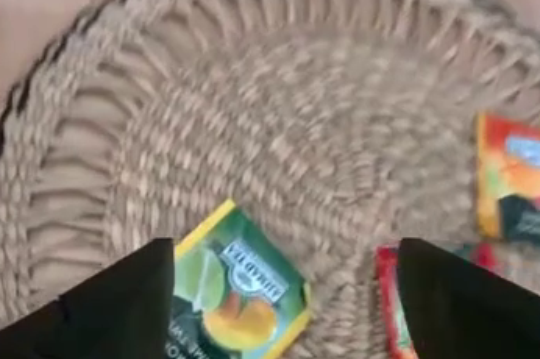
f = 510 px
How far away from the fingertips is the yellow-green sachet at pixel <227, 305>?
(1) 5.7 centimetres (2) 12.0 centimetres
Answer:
(2)
